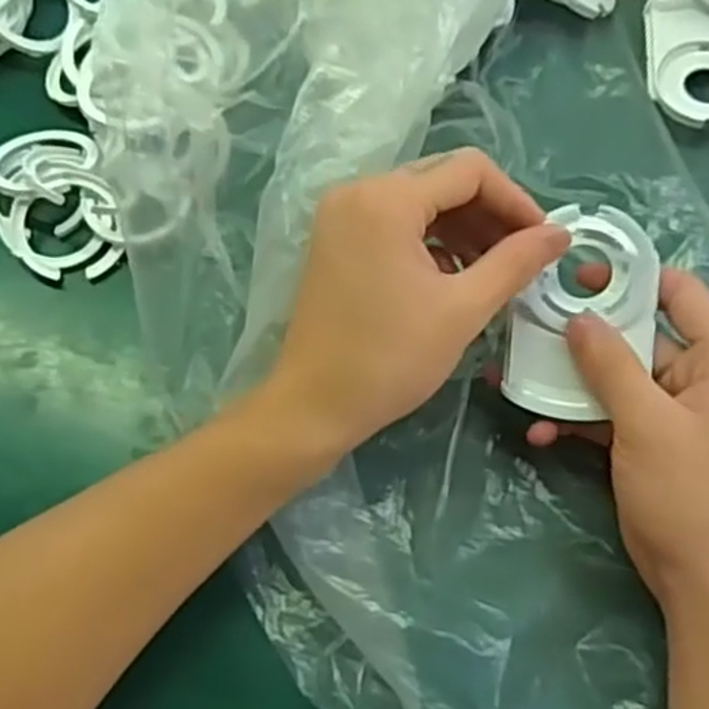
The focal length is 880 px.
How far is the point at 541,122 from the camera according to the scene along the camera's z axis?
0.444 m

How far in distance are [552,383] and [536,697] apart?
0.120m

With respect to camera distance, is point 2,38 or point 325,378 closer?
point 325,378

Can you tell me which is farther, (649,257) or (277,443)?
(649,257)

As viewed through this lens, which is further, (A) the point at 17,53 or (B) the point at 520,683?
(A) the point at 17,53

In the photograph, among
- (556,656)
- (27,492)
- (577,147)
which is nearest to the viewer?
(556,656)

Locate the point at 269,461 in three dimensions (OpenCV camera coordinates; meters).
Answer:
(-0.030, 0.038, 0.312)

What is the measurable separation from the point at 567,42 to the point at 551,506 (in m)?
0.249

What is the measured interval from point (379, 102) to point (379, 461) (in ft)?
0.482

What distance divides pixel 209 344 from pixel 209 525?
97mm

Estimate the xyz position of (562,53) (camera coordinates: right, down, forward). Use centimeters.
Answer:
(10.8, -15.6, 46.4)

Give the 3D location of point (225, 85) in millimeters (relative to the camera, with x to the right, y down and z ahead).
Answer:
(-64, -133, 444)

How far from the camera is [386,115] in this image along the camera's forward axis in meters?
0.354

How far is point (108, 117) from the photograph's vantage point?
40.3 centimetres

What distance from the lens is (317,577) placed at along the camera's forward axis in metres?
0.338

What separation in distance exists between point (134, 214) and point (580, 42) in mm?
249

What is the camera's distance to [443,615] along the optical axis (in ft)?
1.070

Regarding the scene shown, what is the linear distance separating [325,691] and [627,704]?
0.385ft

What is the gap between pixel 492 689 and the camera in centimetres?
31.5

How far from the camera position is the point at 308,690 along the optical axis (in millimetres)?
334

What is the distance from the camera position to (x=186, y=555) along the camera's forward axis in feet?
1.036

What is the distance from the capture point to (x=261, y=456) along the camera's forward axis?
0.311 m

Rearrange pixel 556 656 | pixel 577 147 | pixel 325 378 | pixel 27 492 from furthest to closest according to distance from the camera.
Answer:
pixel 577 147 > pixel 27 492 > pixel 556 656 > pixel 325 378
